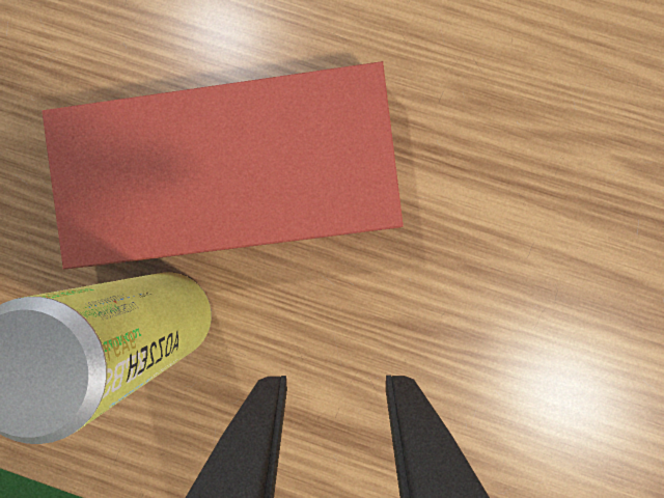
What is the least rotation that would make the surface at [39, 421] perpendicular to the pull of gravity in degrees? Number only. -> 0
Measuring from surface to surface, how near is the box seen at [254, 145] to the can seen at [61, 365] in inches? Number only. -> 0.4
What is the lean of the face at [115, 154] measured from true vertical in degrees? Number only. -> 90
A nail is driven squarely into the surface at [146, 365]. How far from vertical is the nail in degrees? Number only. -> 90
